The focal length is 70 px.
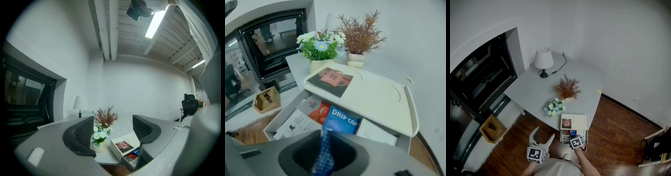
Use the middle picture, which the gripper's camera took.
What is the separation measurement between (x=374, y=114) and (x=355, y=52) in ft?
1.041

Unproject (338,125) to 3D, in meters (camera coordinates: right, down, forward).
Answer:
(0.007, 0.068, 0.117)

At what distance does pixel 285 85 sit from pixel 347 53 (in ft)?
4.111

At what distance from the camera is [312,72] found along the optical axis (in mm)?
284

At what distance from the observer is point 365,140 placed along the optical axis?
0.220ft

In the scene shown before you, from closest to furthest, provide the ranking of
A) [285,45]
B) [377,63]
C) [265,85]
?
[377,63] → [265,85] → [285,45]

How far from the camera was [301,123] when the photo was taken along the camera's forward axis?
0.114m

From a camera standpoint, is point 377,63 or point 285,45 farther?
point 285,45

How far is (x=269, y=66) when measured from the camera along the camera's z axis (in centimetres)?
95.2

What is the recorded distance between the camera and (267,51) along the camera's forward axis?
94.9cm

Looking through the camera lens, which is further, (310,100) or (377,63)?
(377,63)

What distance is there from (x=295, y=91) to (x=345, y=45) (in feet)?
3.827

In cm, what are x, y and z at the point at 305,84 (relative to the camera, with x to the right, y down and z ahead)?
(-6.4, -0.9, 14.3)

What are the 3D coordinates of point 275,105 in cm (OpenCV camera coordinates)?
(-88.4, 25.1, 77.8)

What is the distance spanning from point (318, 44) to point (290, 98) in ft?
3.662

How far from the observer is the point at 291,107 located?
0.122m

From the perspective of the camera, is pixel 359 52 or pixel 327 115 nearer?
pixel 327 115

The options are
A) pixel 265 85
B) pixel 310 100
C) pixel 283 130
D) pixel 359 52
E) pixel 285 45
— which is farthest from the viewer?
pixel 285 45

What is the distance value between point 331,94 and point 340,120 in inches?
2.04

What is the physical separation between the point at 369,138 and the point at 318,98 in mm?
132

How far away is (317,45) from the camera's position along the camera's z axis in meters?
0.201

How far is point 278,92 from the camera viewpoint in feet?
3.170

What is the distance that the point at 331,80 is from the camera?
155 mm
